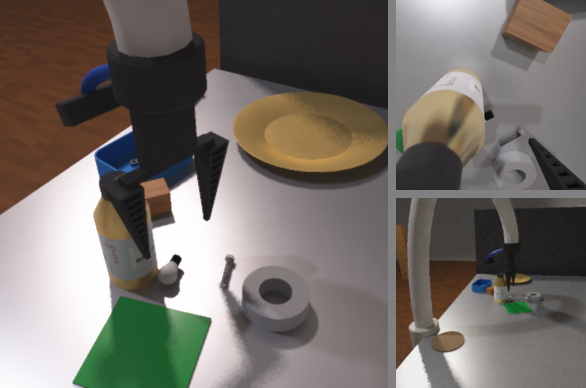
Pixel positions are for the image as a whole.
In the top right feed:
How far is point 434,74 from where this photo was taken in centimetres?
15.1

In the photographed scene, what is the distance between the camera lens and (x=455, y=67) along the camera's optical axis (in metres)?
0.15

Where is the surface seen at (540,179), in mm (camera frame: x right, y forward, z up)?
(86, 236, -149)

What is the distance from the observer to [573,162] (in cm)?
22.5

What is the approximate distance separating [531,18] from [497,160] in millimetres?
192

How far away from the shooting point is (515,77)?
0.16 meters

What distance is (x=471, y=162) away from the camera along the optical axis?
209 mm

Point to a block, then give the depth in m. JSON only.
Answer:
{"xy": [536, 24], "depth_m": 0.116}

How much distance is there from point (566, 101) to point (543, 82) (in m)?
0.04

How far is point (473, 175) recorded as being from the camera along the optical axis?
22.0 cm

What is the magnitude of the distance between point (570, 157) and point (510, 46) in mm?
201

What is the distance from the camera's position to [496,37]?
5.61 inches

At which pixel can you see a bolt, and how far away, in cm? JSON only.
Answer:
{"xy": [512, 138], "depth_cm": 18.8}

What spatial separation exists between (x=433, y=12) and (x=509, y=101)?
0.13m

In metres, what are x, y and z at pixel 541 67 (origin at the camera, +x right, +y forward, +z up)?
(0.060, 0.160, 0.033)

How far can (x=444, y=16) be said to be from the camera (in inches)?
5.12

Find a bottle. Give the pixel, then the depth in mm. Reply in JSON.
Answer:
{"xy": [441, 135], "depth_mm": 60}
